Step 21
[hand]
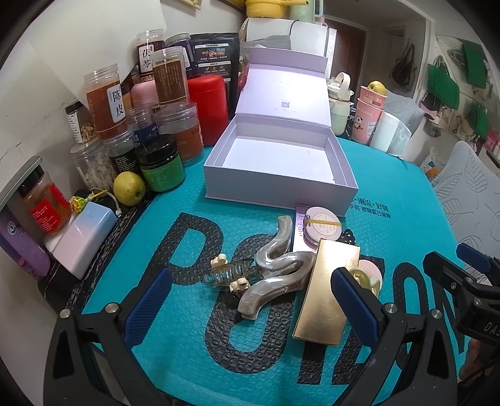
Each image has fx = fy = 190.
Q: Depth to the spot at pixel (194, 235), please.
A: Roughly 24.4 cm.
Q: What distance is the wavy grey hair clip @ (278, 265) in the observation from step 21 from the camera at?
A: Roughly 18.3 cm.
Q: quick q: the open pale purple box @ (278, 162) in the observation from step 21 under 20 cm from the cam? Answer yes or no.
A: No.
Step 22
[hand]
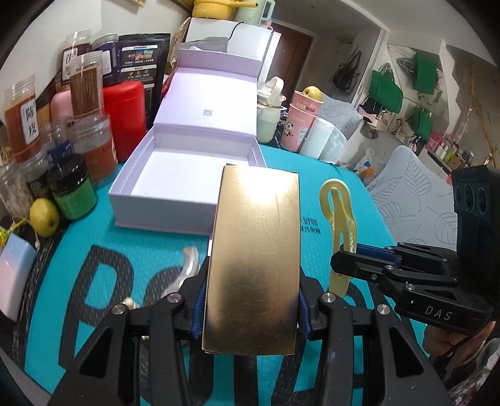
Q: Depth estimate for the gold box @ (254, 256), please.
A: Roughly 8.8 cm.
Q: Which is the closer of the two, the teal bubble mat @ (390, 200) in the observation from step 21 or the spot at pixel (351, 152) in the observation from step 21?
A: The teal bubble mat @ (390, 200) in the observation from step 21.
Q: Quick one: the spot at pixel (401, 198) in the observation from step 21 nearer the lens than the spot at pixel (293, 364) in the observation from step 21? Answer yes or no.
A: No.
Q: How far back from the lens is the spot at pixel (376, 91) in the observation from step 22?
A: Roughly 124.3 cm.
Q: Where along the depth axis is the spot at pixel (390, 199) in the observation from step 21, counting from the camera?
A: Roughly 31.3 cm.
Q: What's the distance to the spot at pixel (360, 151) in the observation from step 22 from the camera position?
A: Roughly 189.1 cm.
